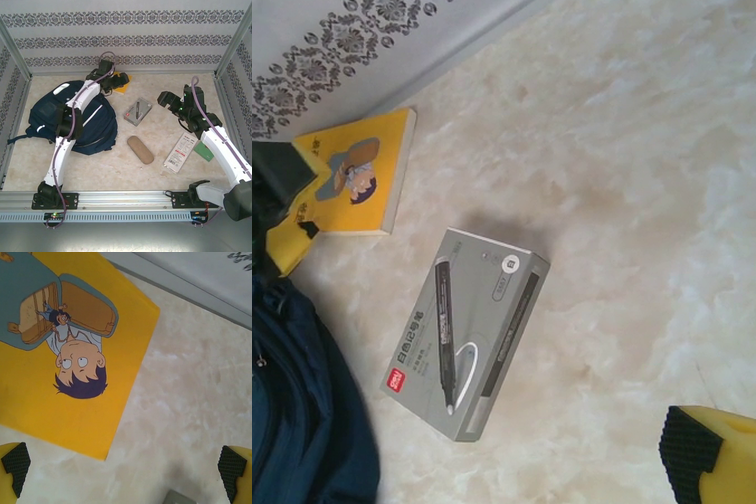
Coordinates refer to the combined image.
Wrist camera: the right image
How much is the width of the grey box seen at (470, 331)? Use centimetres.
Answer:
8.8
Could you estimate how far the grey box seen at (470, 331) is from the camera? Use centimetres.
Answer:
32.7
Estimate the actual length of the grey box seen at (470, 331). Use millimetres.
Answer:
145
